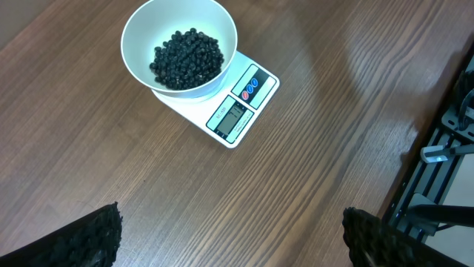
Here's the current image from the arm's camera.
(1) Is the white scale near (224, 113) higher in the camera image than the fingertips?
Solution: yes
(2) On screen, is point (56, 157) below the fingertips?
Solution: no
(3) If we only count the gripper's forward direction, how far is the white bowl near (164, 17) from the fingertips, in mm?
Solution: 359 mm
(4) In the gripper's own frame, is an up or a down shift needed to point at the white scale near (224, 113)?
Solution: down
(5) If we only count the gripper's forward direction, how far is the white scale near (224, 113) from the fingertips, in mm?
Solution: 306 mm
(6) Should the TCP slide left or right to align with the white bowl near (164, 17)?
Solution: left
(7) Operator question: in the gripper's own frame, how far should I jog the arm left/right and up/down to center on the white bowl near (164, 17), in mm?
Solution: left: 120 mm / up: 72 mm
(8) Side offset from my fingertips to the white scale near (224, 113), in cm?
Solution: left: 2.2 cm
